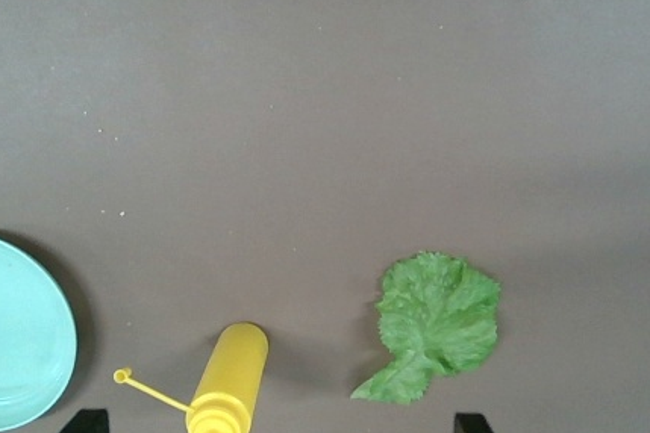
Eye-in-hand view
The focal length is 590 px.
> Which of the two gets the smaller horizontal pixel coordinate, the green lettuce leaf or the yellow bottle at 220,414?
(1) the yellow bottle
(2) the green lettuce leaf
1
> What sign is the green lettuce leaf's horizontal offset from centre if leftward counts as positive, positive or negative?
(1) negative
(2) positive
1
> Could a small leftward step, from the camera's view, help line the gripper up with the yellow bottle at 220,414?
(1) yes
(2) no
1
